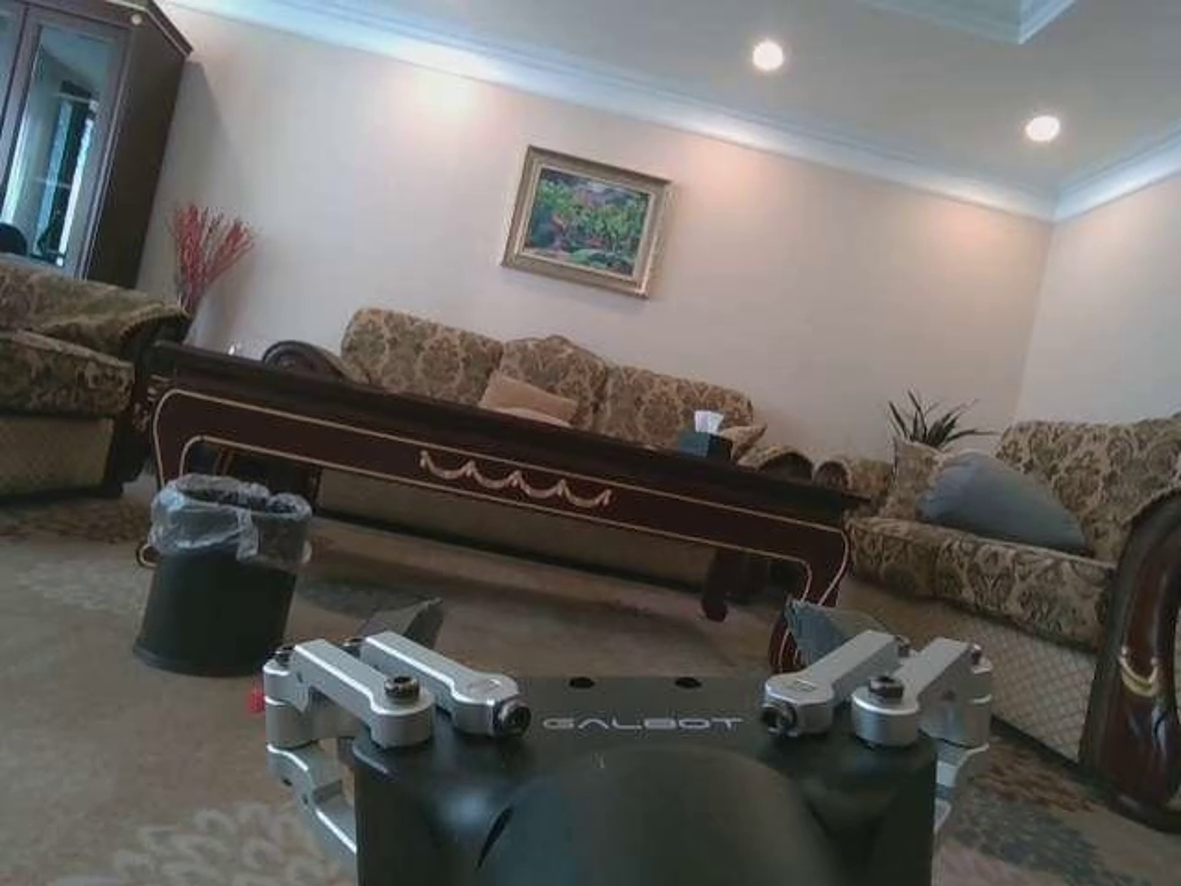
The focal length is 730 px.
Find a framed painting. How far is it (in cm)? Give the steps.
Pixel: (587, 216)
Endpoints: (516, 205), (660, 239)
Apparent span = sqrt((660 - 516)^2 + (239 - 205)^2) = 148 px
Physical span: about 79.8 cm
Distance from the camera = focal length * physical span / apparent span = 730 * 79.8 / 148 = 393.6 cm
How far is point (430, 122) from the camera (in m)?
3.858
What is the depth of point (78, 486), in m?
2.140
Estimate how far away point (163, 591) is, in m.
1.104
